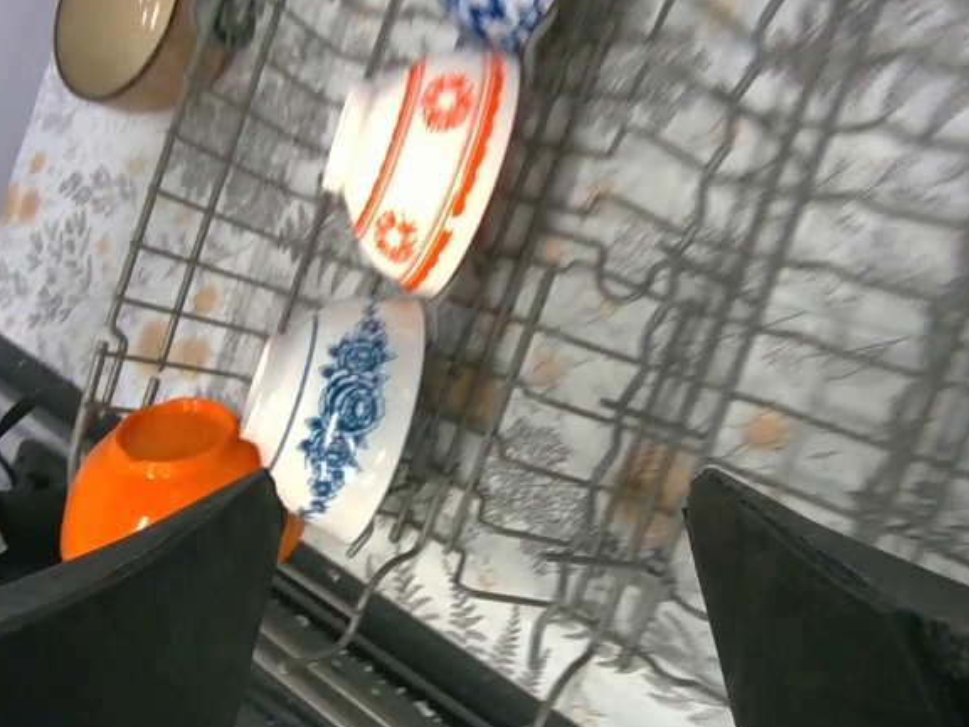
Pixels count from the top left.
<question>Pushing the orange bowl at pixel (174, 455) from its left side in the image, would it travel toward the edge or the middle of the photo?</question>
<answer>the middle</answer>
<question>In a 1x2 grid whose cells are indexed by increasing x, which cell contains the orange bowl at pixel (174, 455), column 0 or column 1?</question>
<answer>column 0</answer>
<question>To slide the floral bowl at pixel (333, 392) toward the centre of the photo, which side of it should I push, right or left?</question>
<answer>left</answer>
